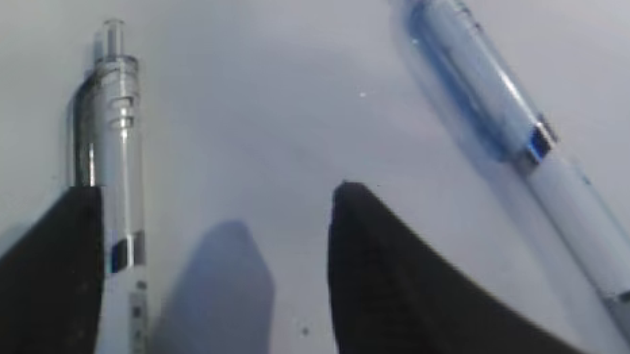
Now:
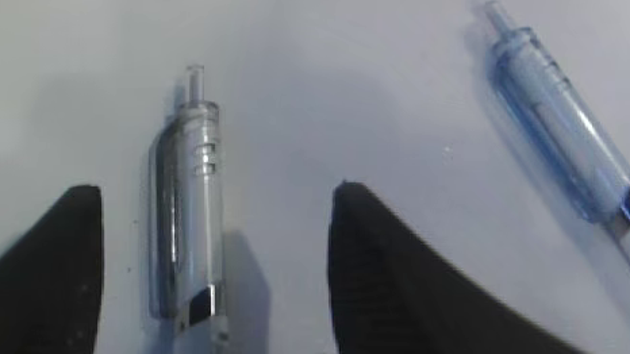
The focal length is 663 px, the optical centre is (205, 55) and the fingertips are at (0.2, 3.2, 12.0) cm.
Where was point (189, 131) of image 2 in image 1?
[106, 85]
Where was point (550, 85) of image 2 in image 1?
[463, 31]
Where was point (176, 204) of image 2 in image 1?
[94, 158]
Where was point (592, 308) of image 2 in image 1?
[502, 243]
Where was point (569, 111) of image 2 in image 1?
[480, 55]
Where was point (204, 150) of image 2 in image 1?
[122, 103]
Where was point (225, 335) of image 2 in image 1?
[143, 284]
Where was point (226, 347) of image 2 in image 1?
[144, 295]
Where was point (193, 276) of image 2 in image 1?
[111, 227]
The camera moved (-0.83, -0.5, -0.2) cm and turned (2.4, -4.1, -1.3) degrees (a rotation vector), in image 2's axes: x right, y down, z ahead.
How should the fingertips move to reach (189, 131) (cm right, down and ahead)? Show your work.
Same point in image 1: (106, 85)
Lens distortion: small
With the camera's turn undone = (106, 85) rotated by (-2.4, 4.1, 1.3) degrees = (153, 111)
Parallax in x = 153 - 189 = -36 px
Pixels from centre = 153 - 205 = -52 px
Depth = (focal length * move right - pixels from centre * move ahead) / parallax = (663 * (-0.83) - (-52) * (-0.2)) / (-36) = (-550.29 - 10.4) / (-36) = -560.69 / (-36) = 15.6 cm
Right of the camera = (x - centre x) * depth / focal length = (189 - 205) * 15.6 / 663 = -0.4 cm
Down from the camera = (y - centre y) * depth / focal length = (131 - 55) * 15.6 / 663 = 1.8 cm
From the fingertips = (right, down, depth) - fingertips = (-0.4, 1.8, 15.6) - (0.2, 3.2, 12.0) = (-0.6, -1.4, 3.6) cm
Would closing now pinch that exact spot? no
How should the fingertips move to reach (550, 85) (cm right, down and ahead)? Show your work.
Same point in image 1: (463, 31)
Lens distortion: small
With the camera's turn undone = (463, 31) rotated by (-2.4, 4.1, 1.3) degrees = (519, 65)
Parallax in x = 519 - 550 = -31 px
Pixels from centre = 519 - 205 = 314 px
Depth = (focal length * move right - pixels from centre * move ahead) / parallax = (663 * (-0.83) - 314 * (-0.2)) / (-31) = (-550.29 - (-62.8)) / (-31) = -487.49 / (-31) = 15.7 cm
Right of the camera = (x - centre x) * depth / focal length = (550 - 205) * 15.7 / 663 = 8.2 cm
Down from the camera = (y - centre y) * depth / focal length = (85 - 55) * 15.7 / 663 = 0.7 cm
From the fingertips = (right, down, depth) - fingertips = (8.2, 0.7, 15.7) - (0.2, 3.2, 12.0) = (8.0, -2.5, 3.7) cm
Would closing now pinch that exact spot? no
